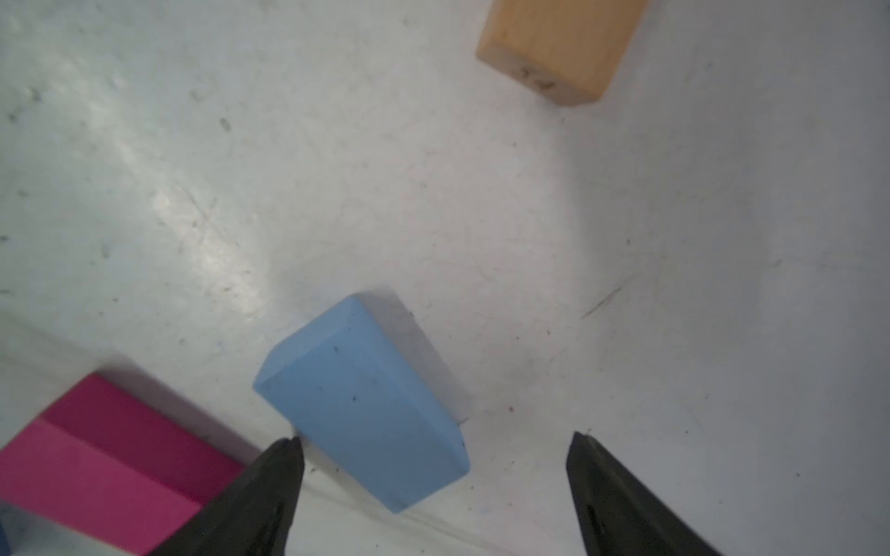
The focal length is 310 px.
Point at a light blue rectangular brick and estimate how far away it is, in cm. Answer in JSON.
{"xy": [335, 379], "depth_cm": 7.7}
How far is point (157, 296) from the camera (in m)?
0.08
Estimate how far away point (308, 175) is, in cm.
7.1
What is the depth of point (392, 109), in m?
0.07
